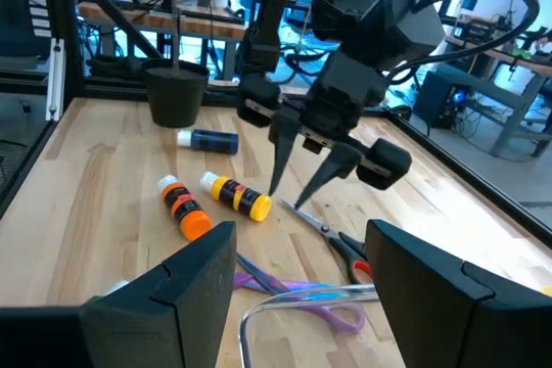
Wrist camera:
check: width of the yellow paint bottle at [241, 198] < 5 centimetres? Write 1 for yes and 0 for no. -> 1
